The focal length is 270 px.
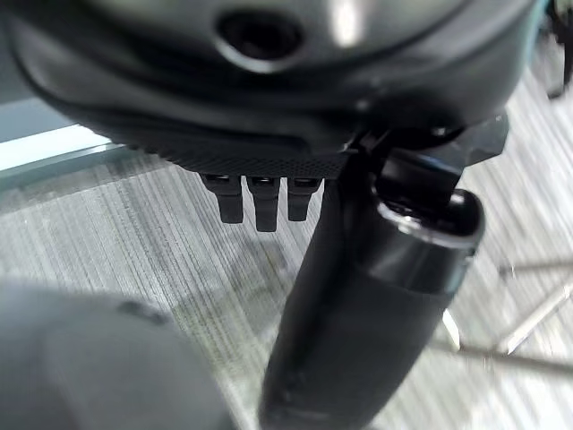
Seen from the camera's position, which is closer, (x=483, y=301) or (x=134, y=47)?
(x=134, y=47)

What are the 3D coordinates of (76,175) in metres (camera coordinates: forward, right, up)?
(0.565, -0.462, 0.106)

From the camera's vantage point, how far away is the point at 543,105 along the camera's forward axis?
3.356 ft

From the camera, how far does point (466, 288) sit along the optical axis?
29.12 inches

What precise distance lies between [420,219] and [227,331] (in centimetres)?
58.4

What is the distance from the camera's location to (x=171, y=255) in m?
0.58

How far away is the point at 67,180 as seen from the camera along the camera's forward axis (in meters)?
0.56

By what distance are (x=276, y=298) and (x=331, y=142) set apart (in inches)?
22.80

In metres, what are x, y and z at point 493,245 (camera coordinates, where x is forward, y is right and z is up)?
(0.800, 0.570, -0.057)

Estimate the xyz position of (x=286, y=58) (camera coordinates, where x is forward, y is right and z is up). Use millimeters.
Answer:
(46, -2, 28)

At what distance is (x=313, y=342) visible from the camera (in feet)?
0.25

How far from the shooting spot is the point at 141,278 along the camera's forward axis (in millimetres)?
553

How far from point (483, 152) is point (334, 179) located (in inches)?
1.65

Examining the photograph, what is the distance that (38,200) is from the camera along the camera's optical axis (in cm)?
53.8

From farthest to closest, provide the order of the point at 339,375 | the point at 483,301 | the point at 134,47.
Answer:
the point at 483,301, the point at 339,375, the point at 134,47

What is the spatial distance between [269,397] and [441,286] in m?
0.08

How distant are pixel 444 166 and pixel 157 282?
60.8 cm

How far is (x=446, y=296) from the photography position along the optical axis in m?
0.06

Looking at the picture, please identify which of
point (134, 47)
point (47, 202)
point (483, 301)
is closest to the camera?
point (134, 47)

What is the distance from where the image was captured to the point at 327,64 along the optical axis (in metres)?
0.05

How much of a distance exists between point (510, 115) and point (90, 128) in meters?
1.25

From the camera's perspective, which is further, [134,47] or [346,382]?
[346,382]

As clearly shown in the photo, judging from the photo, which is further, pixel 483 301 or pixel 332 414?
pixel 483 301
